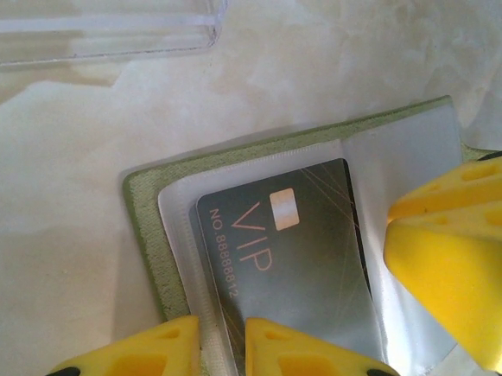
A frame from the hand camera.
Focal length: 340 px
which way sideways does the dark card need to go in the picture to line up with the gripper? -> Left.
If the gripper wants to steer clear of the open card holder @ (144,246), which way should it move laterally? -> Right.
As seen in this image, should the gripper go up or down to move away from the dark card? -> Down.
